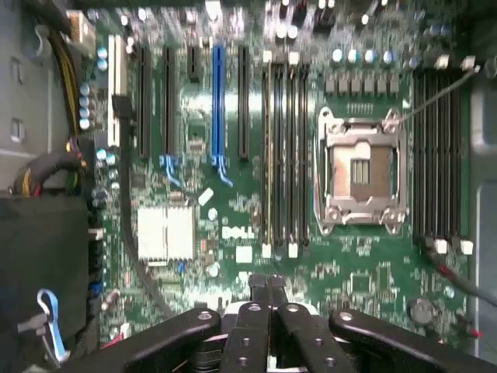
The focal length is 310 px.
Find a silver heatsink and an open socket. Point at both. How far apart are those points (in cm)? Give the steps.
Silver heatsink: pixel (165, 231), depth ≈ 24.6 cm
Open socket: pixel (361, 171), depth ≈ 24.9 cm
Offset in the image plane ≈ 16.6 cm
Depth offset = 24.9 − 24.6 = 0.3 cm
Straight-line distance = √(offset in the image plane² + depth offset²) = √(16.6² + 0.3²) = 16.6 cm
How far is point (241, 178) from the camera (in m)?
0.25
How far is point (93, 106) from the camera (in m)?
0.25
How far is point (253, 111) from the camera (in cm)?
25.2
